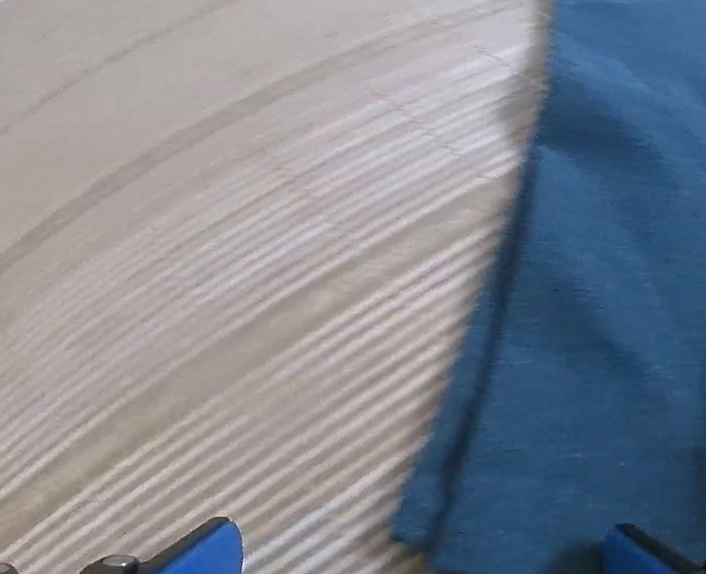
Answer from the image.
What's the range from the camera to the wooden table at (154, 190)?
Looks like 253 millimeters.

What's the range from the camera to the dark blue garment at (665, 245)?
Looks like 193 millimeters.

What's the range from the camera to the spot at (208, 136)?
Looks like 268 millimeters.

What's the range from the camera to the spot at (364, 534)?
Looks like 157 millimeters.

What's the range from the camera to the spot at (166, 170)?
Looks like 260 millimeters.

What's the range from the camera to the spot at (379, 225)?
Looks like 220 millimeters.

